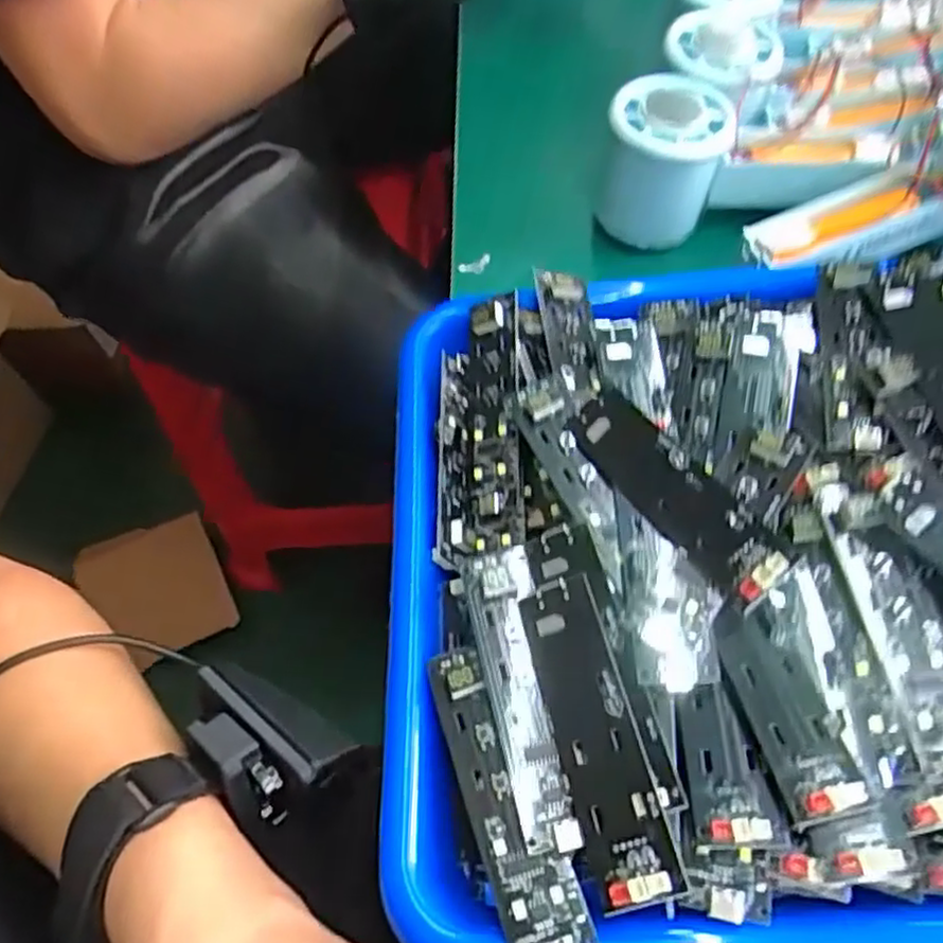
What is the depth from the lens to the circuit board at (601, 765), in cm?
21.3
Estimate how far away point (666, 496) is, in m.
0.236
